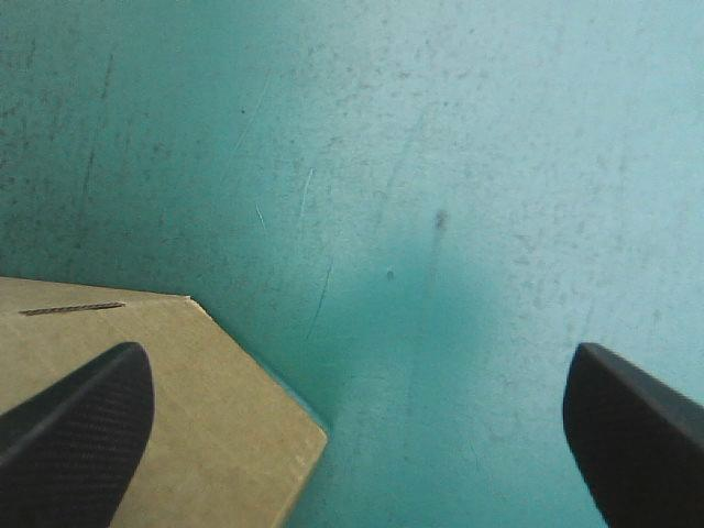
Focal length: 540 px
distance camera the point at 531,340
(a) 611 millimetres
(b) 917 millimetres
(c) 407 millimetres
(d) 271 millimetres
(d) 271 millimetres

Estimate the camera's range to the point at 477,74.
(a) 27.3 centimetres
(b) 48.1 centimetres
(a) 27.3 centimetres

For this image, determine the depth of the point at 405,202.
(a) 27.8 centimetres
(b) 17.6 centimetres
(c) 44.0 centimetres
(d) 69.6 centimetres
(a) 27.8 centimetres

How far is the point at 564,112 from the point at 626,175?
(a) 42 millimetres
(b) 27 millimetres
(a) 42 millimetres

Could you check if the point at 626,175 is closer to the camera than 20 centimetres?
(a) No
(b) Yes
(a) No

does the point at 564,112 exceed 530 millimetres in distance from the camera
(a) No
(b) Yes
(a) No

